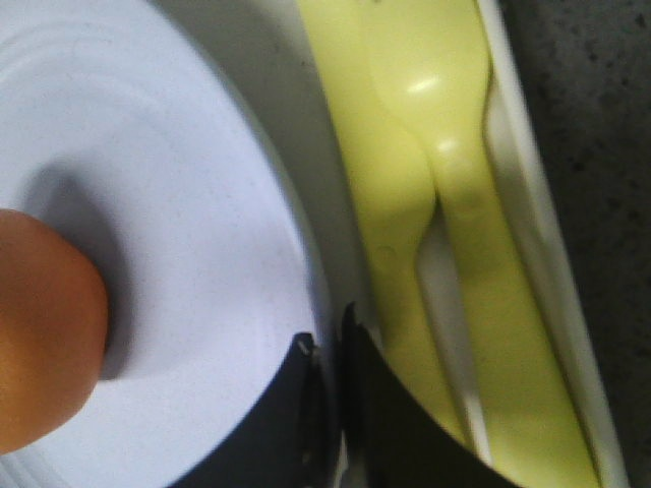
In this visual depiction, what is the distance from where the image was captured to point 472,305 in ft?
0.37

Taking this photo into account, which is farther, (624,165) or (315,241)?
(315,241)

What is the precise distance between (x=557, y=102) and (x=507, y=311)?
0.04m

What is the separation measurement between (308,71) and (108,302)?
0.10m

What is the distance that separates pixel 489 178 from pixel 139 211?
104 millimetres

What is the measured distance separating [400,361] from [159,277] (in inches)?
3.10

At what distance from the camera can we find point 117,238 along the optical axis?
0.16 m

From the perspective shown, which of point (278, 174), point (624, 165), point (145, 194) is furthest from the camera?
point (145, 194)

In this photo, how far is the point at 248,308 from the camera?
140 millimetres

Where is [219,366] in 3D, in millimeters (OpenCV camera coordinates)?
(-30, 40, 148)

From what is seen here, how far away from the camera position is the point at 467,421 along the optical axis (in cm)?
11.7

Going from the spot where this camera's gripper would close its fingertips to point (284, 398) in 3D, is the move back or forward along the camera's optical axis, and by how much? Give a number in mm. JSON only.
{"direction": "back", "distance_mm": 33}

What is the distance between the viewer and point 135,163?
0.15m

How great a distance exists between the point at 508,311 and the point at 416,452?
5.0cm

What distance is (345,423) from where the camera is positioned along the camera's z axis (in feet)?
0.30

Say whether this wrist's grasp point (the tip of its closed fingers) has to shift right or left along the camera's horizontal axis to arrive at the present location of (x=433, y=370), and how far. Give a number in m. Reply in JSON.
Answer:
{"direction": "right", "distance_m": 0.023}

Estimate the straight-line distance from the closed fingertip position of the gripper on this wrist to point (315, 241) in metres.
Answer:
0.03

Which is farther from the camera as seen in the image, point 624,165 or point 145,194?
point 145,194

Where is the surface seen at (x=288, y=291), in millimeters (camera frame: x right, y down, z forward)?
(-9, 16, 133)

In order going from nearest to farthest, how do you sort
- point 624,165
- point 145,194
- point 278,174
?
1. point 624,165
2. point 278,174
3. point 145,194

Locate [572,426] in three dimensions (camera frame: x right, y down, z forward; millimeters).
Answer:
(51, 40, 104)

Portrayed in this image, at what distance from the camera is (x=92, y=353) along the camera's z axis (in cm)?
15.4

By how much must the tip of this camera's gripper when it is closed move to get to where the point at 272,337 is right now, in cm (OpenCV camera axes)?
(-1.7, -0.3, 2.1)

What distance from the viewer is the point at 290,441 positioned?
0.234ft

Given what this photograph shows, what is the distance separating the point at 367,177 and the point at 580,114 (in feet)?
0.15

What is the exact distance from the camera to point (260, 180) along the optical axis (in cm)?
13.2
